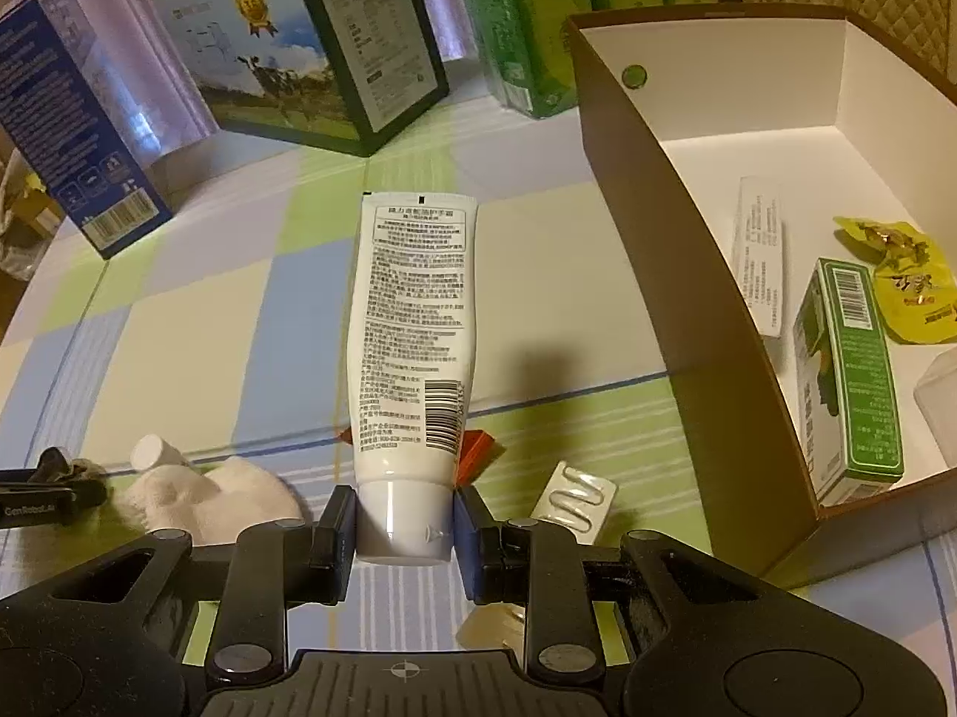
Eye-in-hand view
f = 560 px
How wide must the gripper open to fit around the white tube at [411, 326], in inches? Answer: 1.2 in.
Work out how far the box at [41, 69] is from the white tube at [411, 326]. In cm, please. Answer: 46.5 cm.
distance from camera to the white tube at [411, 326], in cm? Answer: 14.0 cm.
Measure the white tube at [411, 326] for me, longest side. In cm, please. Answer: 9.7 cm.
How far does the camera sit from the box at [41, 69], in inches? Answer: 14.2 in.
